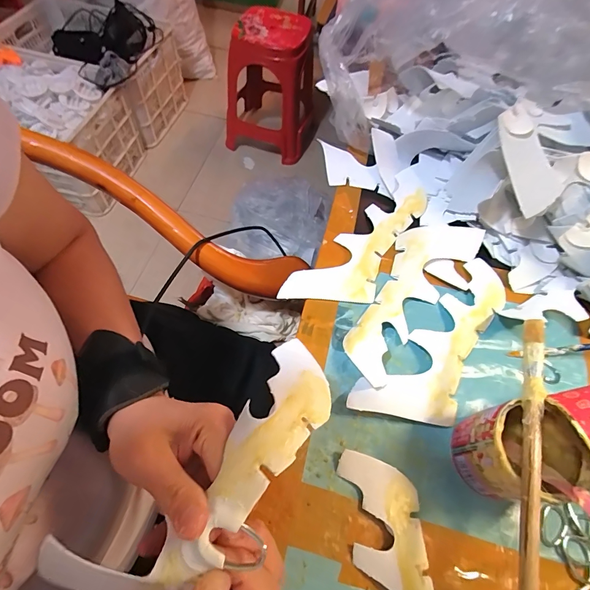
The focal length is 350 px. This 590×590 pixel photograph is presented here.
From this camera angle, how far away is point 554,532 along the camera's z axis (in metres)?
0.26

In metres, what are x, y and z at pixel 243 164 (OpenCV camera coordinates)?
(-0.223, -0.562, 1.511)

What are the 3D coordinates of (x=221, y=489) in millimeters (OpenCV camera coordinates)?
(-38, 101, 177)

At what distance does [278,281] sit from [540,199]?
0.945ft

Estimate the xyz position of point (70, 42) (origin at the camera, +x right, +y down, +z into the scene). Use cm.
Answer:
(-74.5, -83.8, 116.2)

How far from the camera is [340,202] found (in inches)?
16.67

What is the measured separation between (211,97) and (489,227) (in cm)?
168.1

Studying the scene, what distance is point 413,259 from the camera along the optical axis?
36.9cm

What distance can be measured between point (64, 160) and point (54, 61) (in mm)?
1097

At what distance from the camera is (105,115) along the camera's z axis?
118.6 cm

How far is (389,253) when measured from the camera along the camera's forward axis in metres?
0.39

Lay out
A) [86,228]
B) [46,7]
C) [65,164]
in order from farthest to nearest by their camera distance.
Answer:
[46,7]
[65,164]
[86,228]

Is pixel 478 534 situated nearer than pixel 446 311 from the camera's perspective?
Yes

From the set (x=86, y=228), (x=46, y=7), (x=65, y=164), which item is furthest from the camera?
(x=46, y=7)

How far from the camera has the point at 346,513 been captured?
0.857 ft

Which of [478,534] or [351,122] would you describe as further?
[351,122]

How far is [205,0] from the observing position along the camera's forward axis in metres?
1.76

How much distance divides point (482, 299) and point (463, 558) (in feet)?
0.73

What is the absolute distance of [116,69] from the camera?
1.14 metres

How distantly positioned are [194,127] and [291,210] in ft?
2.40

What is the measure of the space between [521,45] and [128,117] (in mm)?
1285

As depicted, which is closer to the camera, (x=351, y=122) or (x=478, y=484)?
(x=478, y=484)

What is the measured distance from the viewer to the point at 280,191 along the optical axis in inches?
47.02
